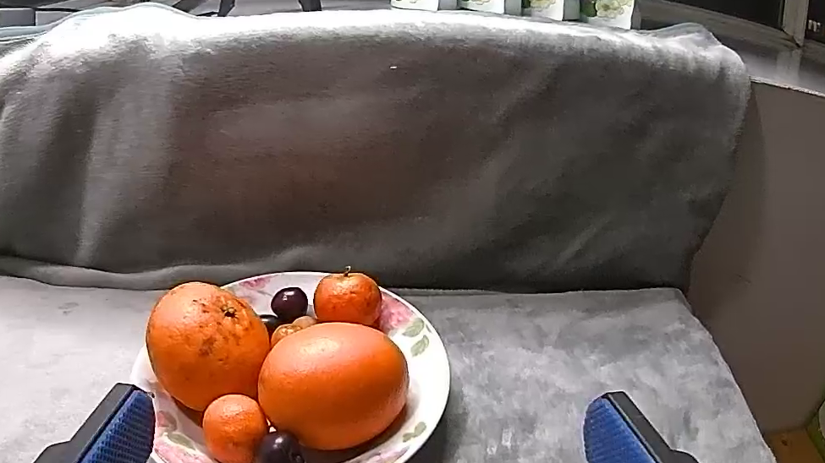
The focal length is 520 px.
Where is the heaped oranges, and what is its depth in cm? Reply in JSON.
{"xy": [333, 385], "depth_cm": 23.3}
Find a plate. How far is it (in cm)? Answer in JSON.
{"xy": [426, 396], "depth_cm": 26.7}
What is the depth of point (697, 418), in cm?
26.0
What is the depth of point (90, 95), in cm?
32.8
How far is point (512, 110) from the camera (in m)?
0.32
